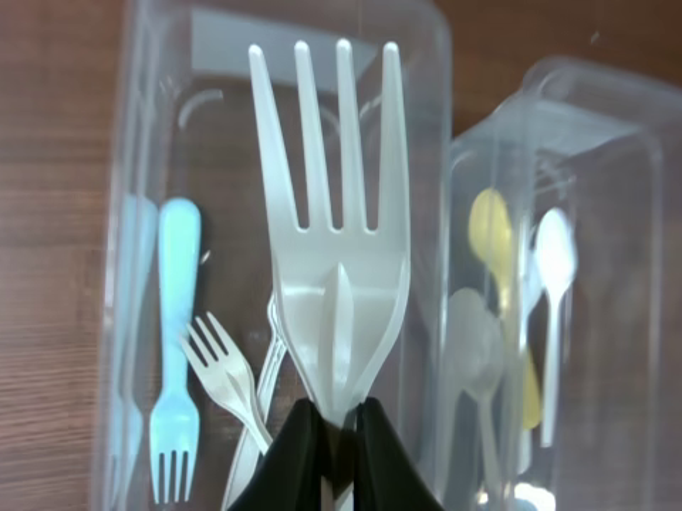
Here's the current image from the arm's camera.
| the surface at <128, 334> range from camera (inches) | 9.8 |
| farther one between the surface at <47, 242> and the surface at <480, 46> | surface at <480, 46> |
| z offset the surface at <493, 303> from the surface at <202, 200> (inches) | 1.8 |
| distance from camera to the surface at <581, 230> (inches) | 13.7 |
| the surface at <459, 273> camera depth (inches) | 12.2 |
